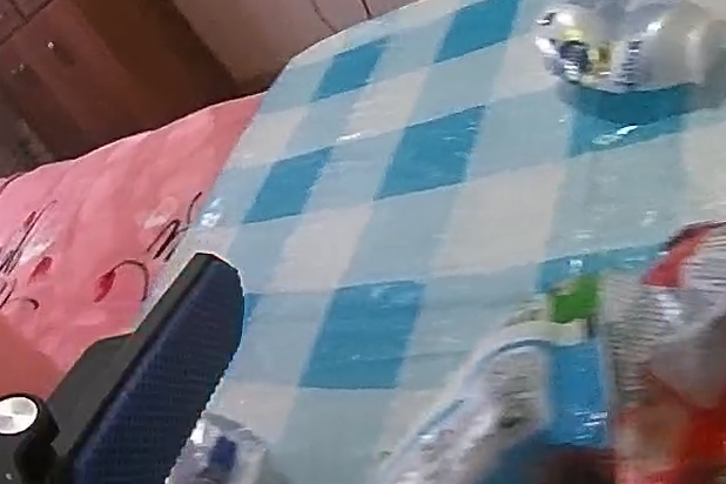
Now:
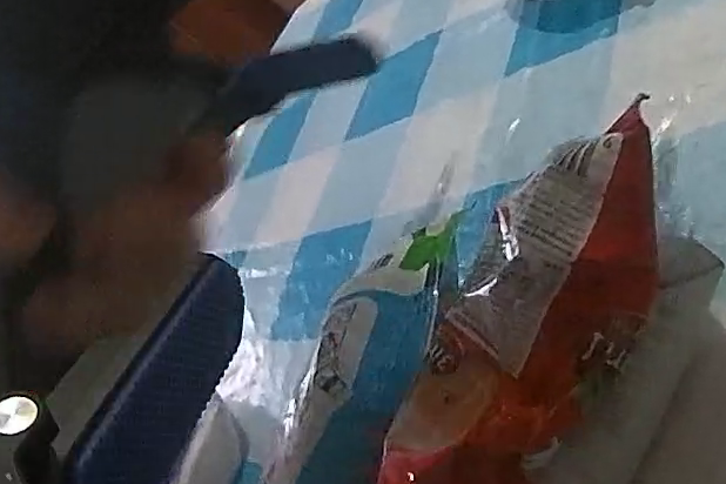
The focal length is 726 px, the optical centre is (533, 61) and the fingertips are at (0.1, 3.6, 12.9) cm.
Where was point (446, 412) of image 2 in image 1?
[659, 440]
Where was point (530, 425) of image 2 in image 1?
[721, 447]
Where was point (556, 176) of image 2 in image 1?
out of view
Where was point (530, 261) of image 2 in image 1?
out of view
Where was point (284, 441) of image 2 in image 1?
[422, 482]
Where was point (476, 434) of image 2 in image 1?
[691, 454]
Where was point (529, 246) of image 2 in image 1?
out of view
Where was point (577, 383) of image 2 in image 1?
out of view
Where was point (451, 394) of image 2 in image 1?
[658, 425]
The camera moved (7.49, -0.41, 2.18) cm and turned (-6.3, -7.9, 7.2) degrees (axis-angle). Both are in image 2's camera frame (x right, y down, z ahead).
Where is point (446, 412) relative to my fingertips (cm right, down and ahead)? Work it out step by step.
Same point in image 1: (659, 440)
Lens distortion: too large to triangulate
Depth: about 12.7 cm
Right of the camera: about -1.7 cm
Down from the camera: about 6.7 cm
From the fingertips = (right, down, depth) - fingertips = (-1.7, 6.7, 12.7) - (0.1, 3.6, 12.9) = (-1.8, 3.1, -0.2) cm
Is that point where the fingertips would close? no
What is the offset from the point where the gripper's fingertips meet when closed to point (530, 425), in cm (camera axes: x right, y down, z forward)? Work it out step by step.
Same point in image 1: (721, 447)
Lens distortion: too large to triangulate
Depth: about 12.5 cm
Right of the camera: about -0.1 cm
Down from the camera: about 6.9 cm
From the fingertips = (right, down, depth) - fingertips = (-0.1, 6.9, 12.5) - (0.1, 3.6, 12.9) = (-0.2, 3.3, -0.4) cm
Is that point where the fingertips would close? no
